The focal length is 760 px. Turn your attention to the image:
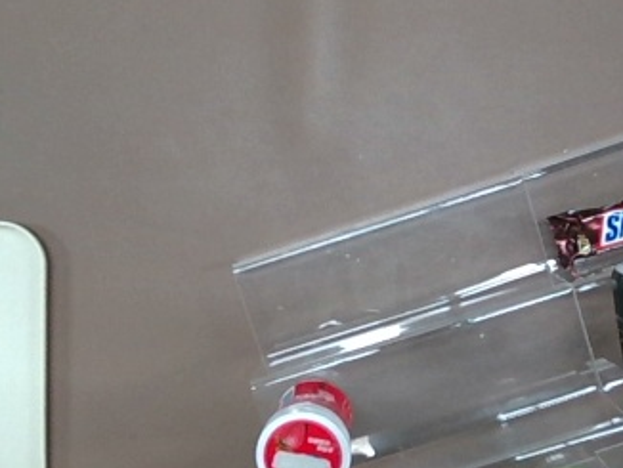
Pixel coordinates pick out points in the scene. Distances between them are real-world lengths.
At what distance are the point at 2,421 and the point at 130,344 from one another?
0.393 feet

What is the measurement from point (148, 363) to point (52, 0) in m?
0.28

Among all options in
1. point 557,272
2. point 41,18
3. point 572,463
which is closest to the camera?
point 572,463

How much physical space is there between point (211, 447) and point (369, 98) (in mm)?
300

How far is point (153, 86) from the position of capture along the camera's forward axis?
595mm

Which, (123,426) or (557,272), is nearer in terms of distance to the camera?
(557,272)

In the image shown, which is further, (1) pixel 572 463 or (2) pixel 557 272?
(2) pixel 557 272

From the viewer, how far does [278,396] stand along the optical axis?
1.851ft

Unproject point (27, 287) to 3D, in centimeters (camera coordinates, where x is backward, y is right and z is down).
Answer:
(-61.1, -21.9, 4.3)

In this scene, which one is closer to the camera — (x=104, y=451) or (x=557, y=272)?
(x=557, y=272)

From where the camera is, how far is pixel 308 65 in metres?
0.58

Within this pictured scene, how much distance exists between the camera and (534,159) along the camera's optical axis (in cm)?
56.3

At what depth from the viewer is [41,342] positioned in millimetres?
612

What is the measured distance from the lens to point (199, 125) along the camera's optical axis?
0.59m

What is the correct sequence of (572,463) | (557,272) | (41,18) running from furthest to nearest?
(41,18)
(557,272)
(572,463)

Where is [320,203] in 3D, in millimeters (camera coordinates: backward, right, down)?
(-582, 7, -23)

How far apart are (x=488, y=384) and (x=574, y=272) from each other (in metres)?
0.11

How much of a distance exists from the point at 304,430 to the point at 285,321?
174mm

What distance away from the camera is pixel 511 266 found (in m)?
0.57

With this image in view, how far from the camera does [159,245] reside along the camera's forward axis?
0.60m

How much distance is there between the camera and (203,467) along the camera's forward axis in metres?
0.60

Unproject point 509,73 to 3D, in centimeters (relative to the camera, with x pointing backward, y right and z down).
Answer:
(-56.6, 14.8, -12.0)

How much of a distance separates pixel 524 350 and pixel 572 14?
25.5cm
